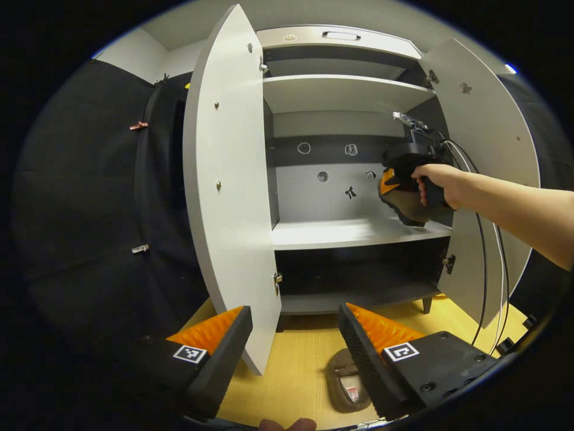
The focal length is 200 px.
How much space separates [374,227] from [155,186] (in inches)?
39.13

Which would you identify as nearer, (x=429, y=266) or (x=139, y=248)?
(x=429, y=266)

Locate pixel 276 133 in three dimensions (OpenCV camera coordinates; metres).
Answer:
(-0.039, -0.331, 0.619)

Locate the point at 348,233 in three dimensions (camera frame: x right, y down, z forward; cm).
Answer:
(14.8, 5.0, 43.9)

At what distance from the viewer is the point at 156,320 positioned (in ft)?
2.393

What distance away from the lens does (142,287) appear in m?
0.711

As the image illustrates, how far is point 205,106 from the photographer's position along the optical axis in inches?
5.55

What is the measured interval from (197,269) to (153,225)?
366 mm

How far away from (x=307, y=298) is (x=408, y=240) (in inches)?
12.12

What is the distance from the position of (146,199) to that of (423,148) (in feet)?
3.600

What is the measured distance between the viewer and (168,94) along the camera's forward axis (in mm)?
721

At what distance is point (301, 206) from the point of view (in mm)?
663

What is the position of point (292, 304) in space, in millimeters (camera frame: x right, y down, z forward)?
(11, 259, 443)

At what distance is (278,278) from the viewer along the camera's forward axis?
415mm

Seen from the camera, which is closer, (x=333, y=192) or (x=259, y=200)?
(x=259, y=200)

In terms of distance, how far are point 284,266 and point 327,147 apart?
506 mm

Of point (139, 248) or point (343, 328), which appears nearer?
point (343, 328)

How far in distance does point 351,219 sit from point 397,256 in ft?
0.903

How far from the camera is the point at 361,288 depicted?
0.477 m

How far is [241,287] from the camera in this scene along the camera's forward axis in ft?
0.698

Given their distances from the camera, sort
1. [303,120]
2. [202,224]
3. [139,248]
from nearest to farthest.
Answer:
[202,224] < [303,120] < [139,248]

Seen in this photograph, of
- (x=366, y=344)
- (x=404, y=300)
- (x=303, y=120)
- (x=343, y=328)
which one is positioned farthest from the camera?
(x=303, y=120)

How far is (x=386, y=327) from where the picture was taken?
3.47 inches
